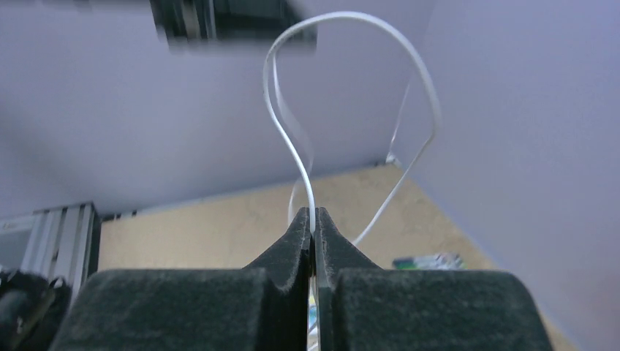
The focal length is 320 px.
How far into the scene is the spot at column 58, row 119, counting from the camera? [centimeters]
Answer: It's roughly 53.1cm from the lens.
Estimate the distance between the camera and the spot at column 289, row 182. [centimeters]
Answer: Somewhere near 77.5cm.
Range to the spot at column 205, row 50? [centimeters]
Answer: It's about 55.7cm away.
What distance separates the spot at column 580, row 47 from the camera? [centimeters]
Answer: 44.7cm, roughly.
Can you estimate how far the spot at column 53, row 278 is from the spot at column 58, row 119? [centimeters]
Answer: I get 26.5cm.
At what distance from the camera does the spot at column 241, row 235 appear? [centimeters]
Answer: Depth: 63.1cm.
